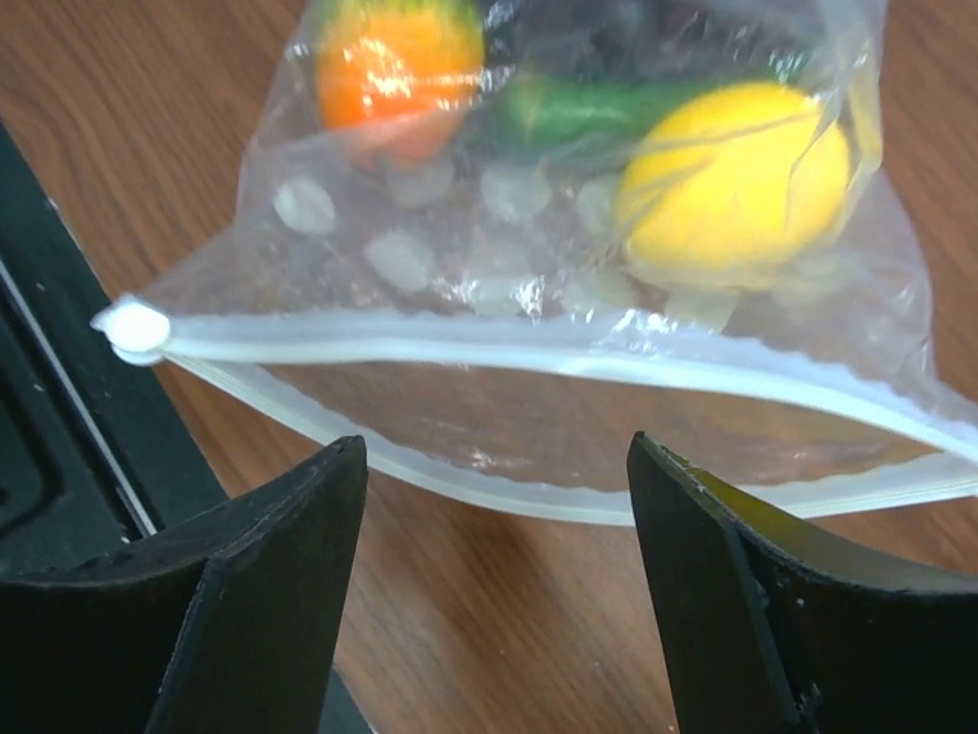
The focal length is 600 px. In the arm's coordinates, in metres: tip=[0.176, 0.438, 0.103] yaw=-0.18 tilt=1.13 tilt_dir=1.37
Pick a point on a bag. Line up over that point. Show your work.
Bag: at (535, 233)
Where the gripper would land: (491, 477)
Error right in the picture ≈ 0.018 m
Error up in the picture ≈ 0.095 m
Picture right, in the arm's axes = (cos(yaw), sin(yaw)) = (cos(-0.18), sin(-0.18)) = (0.984, -0.179)
Picture up, in the arm's axes = (-sin(yaw), cos(yaw)) = (0.179, 0.984)
Move = error right × picture right + error up × picture up = 0.018 × (0.984, -0.179) + 0.095 × (0.179, 0.984) = (0.035, 0.090) m
Target = tip + move = (0.176, 0.438) + (0.035, 0.090) = (0.211, 0.528) m
Length of the move = √(0.035² + 0.090²) = 0.097 m
Lined up before the move (within 0.02 m)? 0.097 ≥ 0.02, so no
